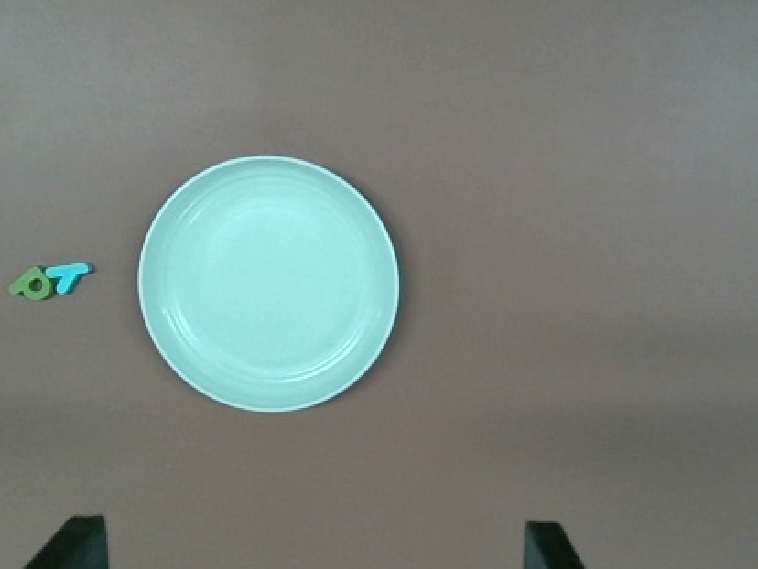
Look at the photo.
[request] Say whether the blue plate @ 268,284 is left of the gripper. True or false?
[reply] true
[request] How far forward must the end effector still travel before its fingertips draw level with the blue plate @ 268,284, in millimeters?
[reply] That'd be 399 millimeters.
